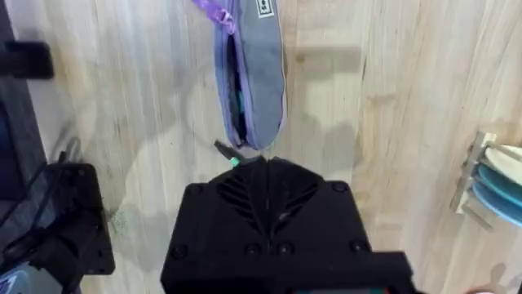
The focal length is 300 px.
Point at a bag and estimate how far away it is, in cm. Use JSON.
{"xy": [249, 42], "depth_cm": 29.1}
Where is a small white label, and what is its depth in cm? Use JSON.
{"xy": [265, 13], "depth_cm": 30.3}
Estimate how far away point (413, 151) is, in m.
0.43
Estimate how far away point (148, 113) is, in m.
0.41
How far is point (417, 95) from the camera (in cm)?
40.1
